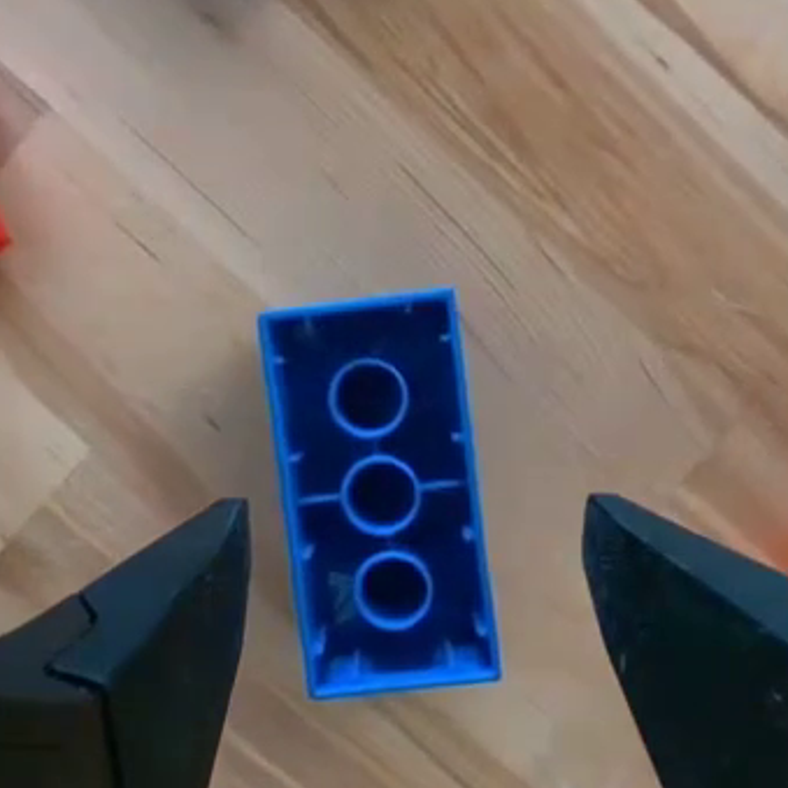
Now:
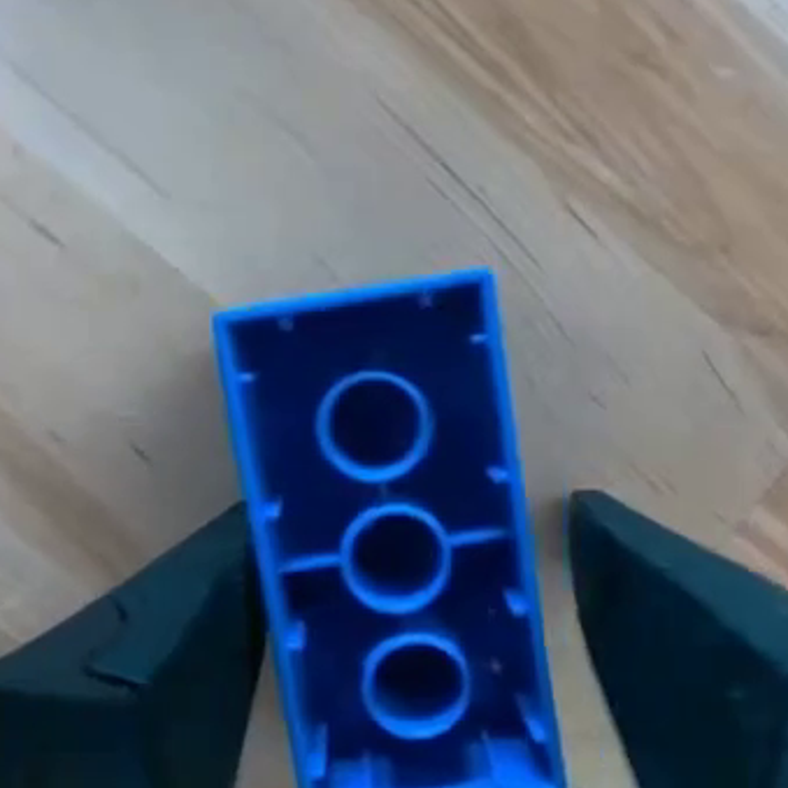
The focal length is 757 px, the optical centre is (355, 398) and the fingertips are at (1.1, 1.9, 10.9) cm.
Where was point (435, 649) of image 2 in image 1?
[408, 563]
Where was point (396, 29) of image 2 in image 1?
[413, 111]
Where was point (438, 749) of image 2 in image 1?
[410, 645]
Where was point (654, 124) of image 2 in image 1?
[608, 191]
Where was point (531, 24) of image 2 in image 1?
[516, 114]
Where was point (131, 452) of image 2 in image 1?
[204, 419]
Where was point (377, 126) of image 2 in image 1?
[397, 183]
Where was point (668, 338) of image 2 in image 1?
[613, 350]
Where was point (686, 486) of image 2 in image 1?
[627, 467]
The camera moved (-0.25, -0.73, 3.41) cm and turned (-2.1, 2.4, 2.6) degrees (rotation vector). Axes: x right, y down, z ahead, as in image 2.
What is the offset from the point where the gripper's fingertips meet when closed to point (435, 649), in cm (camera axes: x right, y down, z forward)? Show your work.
Match in image 1: (408, 563)
Lens distortion: small
Corrected for the turn = (408, 563) rotated by (2.1, -2.4, -2.6) degrees = (383, 532)
Parallax in y = 532 - 649 = -117 px
Pixels from centre = 532 - 398 = 134 px
Depth = (focal length · move down - pixels from centre · move ahead) / parallax = (757 · (-0.73) - 134 · 3.41) / (-117) = (-552.61 - 456.94) / (-117) = -1009.55 / (-117) = 8.6 cm
Right of the camera = (x - centre x) · depth / focal length = (435 - 355) · 8.6 / 757 = 0.9 cm
Down from the camera = (y - centre y) · depth / focal length = (649 - 398) · 8.6 / 757 = 2.9 cm
Offset = (right, down, depth) - fingertips = (0.9, 2.9, 8.6) - (1.1, 1.9, 10.9) = (-0.2, 1.0, -2.3) cm
If I closed now, would that point be between the fingertips? maybe
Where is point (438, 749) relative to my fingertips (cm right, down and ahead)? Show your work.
Match in image 1: (410, 645)
Lens distortion: small
Corrected for the turn = (410, 645) rotated by (2.1, -2.4, -2.6) degrees = (388, 612)
Parallax in y = 612 - 749 = -137 px
Pixels from centre = 612 - 398 = 214 px
Depth = (focal length · move down - pixels from centre · move ahead) / parallax = (757 · (-0.73) - 214 · 3.41) / (-137) = (-552.61 - 729.74) / (-137) = -1282.35 / (-137) = 9.4 cm
Right of the camera = (x - centre x) · depth / focal length = (438 - 355) · 9.4 / 757 = 1.0 cm
Down from the camera = (y - centre y) · depth / focal length = (749 - 398) · 9.4 / 757 = 4.4 cm
Offset = (right, down, depth) - fingertips = (1.0, 4.4, 9.4) - (1.1, 1.9, 10.9) = (-0.1, 2.5, -1.5) cm
If I closed now, would that point be between the fingertips? no
